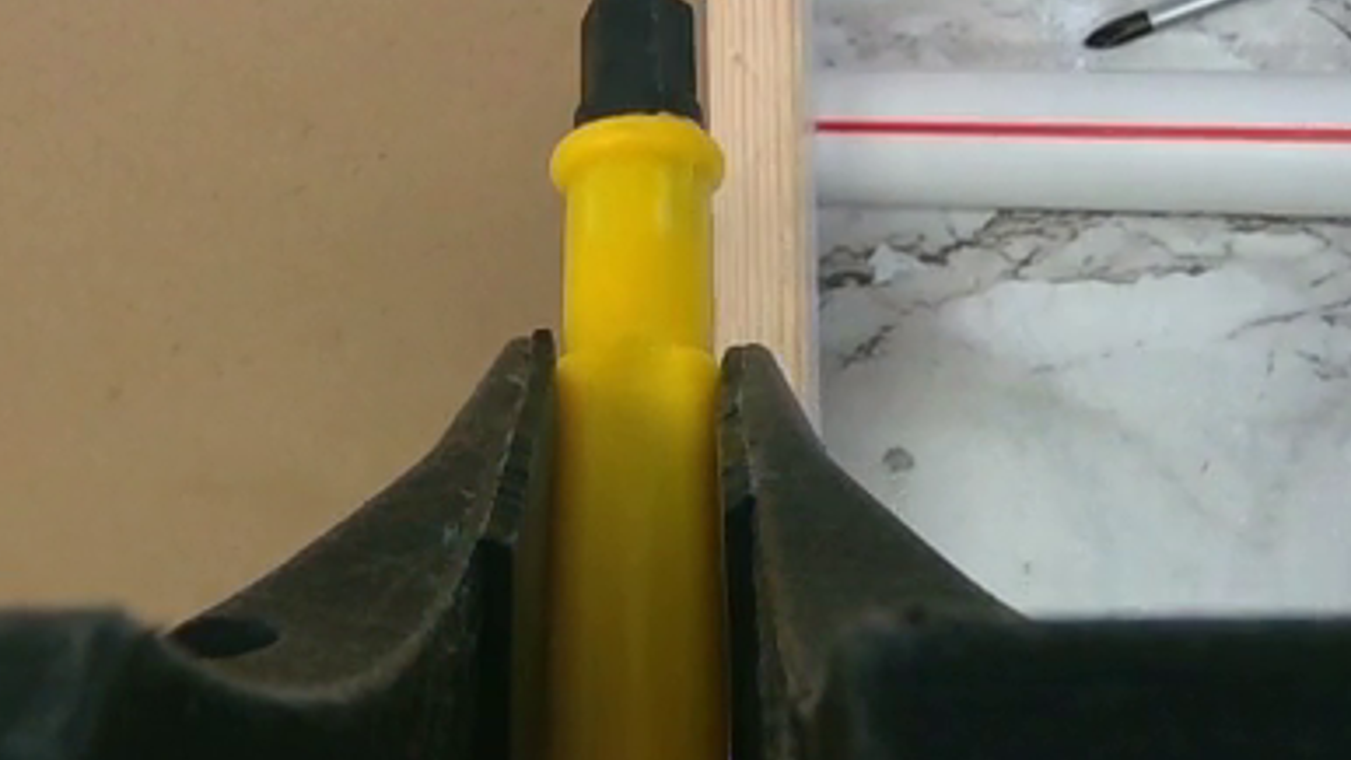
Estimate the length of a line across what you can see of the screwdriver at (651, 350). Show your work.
True size ~ 1.5 cm
Edges: (561, 350), (712, 350)
Size in pixels = 712 - 561 = 151 px
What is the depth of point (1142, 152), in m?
0.23
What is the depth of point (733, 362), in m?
0.14
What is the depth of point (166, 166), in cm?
24.8
